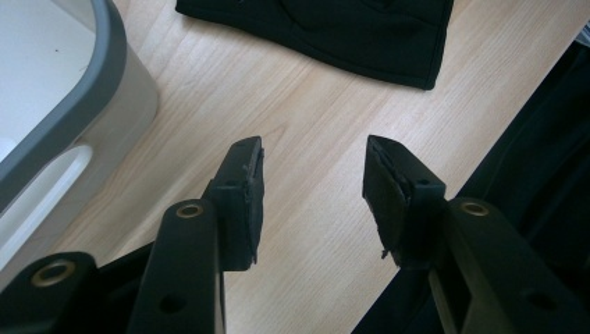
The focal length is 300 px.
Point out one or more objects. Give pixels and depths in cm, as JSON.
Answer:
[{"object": "grey bin", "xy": [84, 105], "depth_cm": 10.5}, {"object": "pale wooden worktop", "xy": [313, 89], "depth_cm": 20.6}, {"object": "black glove", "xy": [362, 35], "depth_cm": 20.3}]

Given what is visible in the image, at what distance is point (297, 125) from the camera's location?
204 mm

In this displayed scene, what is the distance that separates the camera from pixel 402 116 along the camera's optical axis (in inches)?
8.44

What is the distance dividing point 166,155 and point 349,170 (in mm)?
121

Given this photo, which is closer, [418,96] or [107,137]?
[107,137]

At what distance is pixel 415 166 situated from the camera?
87mm

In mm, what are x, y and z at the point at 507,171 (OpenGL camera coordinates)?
(176, -4, -249)

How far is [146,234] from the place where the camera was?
18.9 centimetres

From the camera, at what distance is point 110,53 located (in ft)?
0.346

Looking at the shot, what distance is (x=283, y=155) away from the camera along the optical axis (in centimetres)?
20.2

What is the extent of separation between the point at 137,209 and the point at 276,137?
99 millimetres

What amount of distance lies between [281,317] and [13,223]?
0.152 metres

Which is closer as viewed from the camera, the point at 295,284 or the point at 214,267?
the point at 214,267

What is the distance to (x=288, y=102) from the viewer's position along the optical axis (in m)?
0.204

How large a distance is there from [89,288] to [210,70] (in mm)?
164

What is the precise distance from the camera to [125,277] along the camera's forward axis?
2.79 inches

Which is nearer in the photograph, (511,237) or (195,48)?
(511,237)

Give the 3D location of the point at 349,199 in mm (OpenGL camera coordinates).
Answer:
(37, -22, -207)
